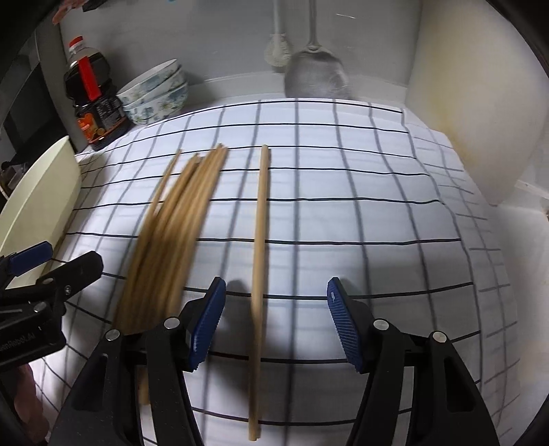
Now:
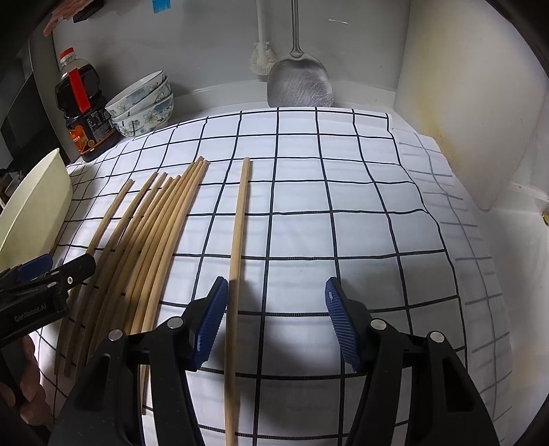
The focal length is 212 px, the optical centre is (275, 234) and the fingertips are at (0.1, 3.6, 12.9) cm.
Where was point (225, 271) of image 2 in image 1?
[249, 256]
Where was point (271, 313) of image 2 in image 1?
[301, 296]
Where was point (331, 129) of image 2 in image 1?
[350, 121]
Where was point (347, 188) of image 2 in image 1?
[368, 178]
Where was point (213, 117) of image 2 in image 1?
[230, 105]
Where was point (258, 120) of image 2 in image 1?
[277, 109]
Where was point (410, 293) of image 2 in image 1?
[430, 278]
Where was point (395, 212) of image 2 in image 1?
[414, 202]
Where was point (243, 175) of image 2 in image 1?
[262, 163]
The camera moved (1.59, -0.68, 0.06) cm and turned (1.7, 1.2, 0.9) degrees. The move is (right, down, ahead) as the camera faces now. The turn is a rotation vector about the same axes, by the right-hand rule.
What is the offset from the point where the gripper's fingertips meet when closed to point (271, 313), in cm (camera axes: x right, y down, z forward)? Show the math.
In image 1: (301, 296)
Lens distortion: small
Corrected for the turn = (301, 296) rotated by (-1.7, -1.2, -0.9) degrees = (298, 302)
Parallax in x = 298 - 271 = 27 px
Pixels from centre = 298 - 275 = 23 px
Depth = (focal length * move right - pixels from centre * move ahead) / parallax = (212 * 1.59 - 23 * 0.06) / 27 = (337.08 - 1.38) / 27 = 335.7 / 27 = 12.4 cm
Right of the camera ≈ -0.2 cm
Down from the camera ≈ 4.9 cm
From the fingertips = (right, down, depth) - fingertips = (-0.2, 4.9, 12.4) - (0.1, 3.6, 12.9) = (-0.3, 1.3, -0.5) cm
Between the fingers? maybe
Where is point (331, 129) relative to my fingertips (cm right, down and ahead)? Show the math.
In image 1: (350, 121)
Lens distortion: too large to triangulate
Depth by eye ≈ 22.3 cm
Right of the camera ≈ 6.7 cm
Down from the camera ≈ -12.4 cm
From the fingertips = (right, down, depth) - fingertips = (6.7, -12.4, 22.3) - (0.1, 3.6, 12.9) = (6.6, -16.0, 9.4) cm
Between the fingers? no
